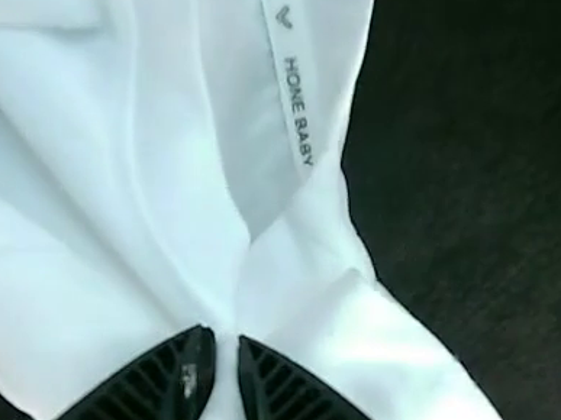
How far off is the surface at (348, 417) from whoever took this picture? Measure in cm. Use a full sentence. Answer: The z-distance from the camera to the surface at (348, 417) is 10.2cm.
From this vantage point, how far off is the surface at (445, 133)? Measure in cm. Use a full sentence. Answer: Measured from the camera, the surface at (445, 133) is 18.7cm away.
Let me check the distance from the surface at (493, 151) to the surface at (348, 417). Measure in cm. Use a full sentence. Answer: The surface at (493, 151) and the surface at (348, 417) sit about 11.2cm from each other.
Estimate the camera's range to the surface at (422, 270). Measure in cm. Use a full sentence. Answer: The z-distance from the camera to the surface at (422, 270) is 20.6cm.
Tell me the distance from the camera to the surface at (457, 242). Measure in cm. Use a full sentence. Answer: Relative to the camera, the surface at (457, 242) sits at a depth of 20.2cm.
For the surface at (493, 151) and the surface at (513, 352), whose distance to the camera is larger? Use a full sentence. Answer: For the surface at (493, 151) versus the surface at (513, 352), the deeper object is the surface at (513, 352).
